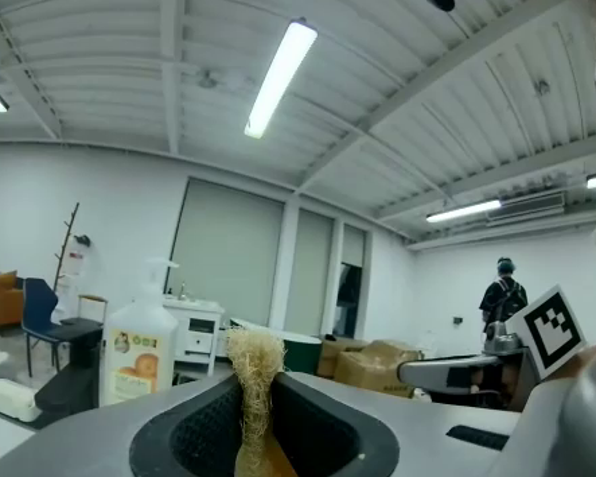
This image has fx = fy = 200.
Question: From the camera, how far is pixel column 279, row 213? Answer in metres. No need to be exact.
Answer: about 3.38 metres

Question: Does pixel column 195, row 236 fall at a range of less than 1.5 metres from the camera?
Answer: no

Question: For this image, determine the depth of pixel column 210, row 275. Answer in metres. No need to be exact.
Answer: about 2.62 metres

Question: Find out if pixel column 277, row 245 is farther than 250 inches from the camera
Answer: no

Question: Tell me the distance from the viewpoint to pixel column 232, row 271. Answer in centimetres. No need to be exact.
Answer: about 280 centimetres

